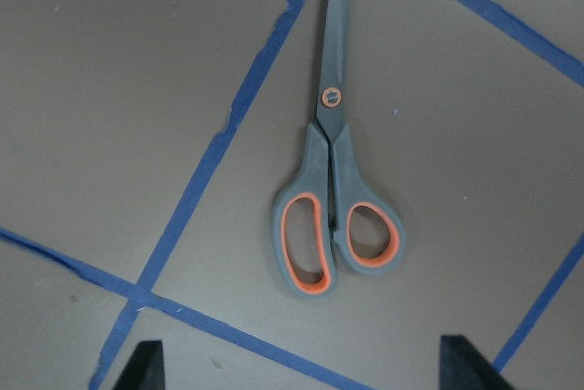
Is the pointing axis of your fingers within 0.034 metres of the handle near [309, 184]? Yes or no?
No
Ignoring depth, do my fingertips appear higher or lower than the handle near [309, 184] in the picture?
Lower.
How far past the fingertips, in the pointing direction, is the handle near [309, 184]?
About 0.113 metres.
